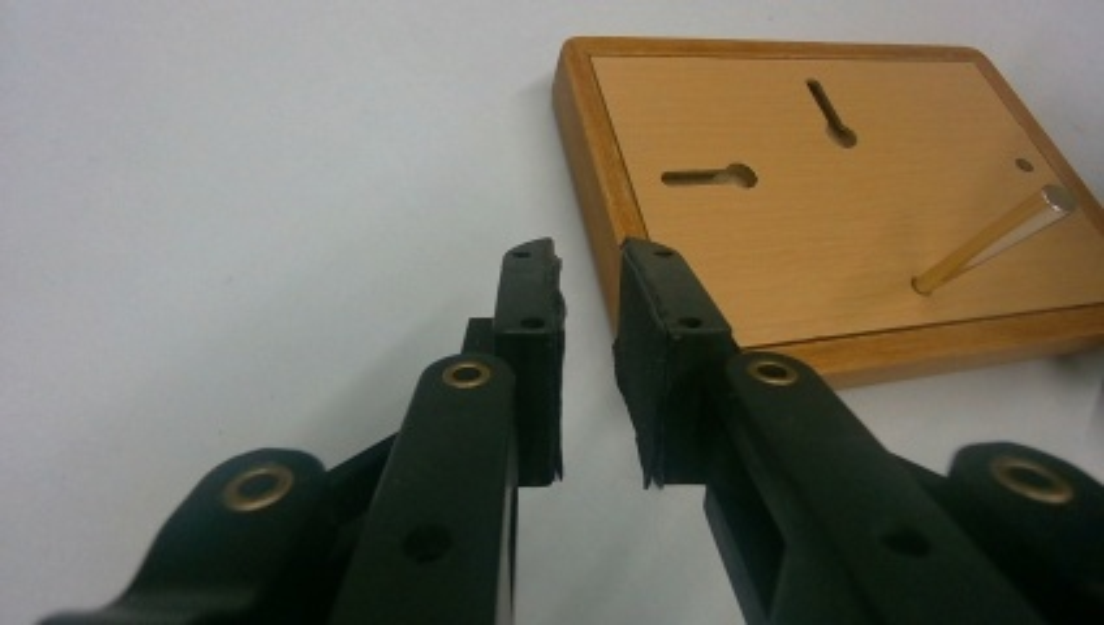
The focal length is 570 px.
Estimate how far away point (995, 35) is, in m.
0.269
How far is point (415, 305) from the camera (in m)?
0.151
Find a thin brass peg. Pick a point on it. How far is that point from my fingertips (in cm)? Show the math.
Where the fingertips would meet: pixel (577, 288), depth ≈ 10.8 cm
Thin brass peg: pixel (990, 240), depth ≈ 14.5 cm
Ahead = object depth - fingertip depth = 14.5 - 10.8 = 3.7 cm
Right of the fingertips ≈ 10.9 cm
Down from the fingertips ≈ -1.4 cm
Total distance = √(ahead² + right² + down²) = √(3.7² + 10.9² + (-1.4)²) = 11.6 cm
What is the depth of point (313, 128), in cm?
17.2
